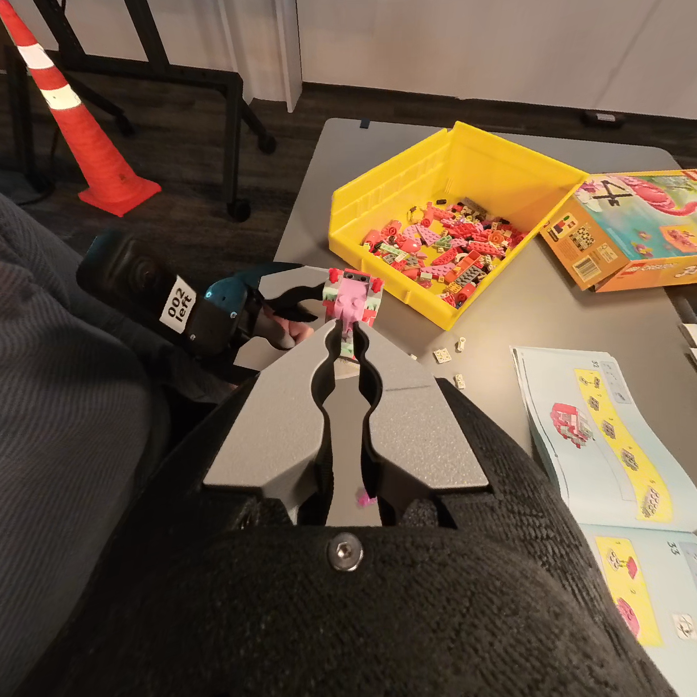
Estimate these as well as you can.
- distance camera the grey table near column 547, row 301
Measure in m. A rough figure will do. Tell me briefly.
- The grey table near column 547, row 301 has a depth from the camera of 0.41m.
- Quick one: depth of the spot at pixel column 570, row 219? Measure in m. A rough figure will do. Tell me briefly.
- The z-distance from the camera to the spot at pixel column 570, row 219 is 0.43m.
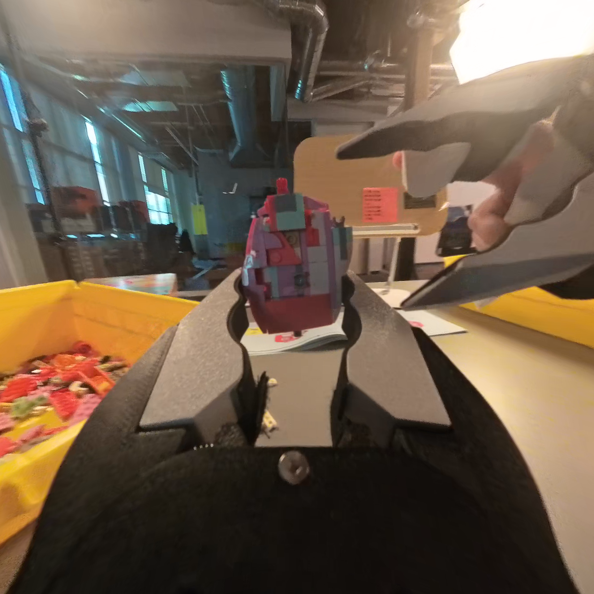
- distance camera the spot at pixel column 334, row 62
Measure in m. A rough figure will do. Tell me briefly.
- The spot at pixel column 334, row 62 has a depth from the camera of 2.92m.
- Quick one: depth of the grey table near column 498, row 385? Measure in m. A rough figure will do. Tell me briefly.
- The z-distance from the camera to the grey table near column 498, row 385 is 0.27m.
